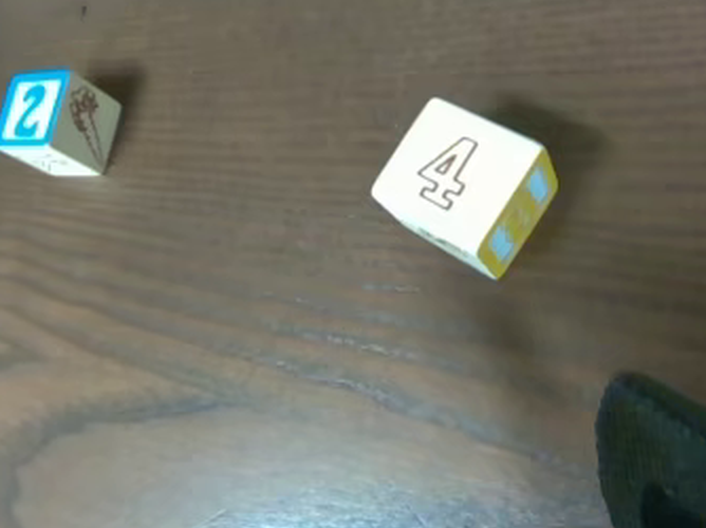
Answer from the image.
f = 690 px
Quick one: is the cube @ (463, 186) under 2 centimeters wide?
Answer:
No
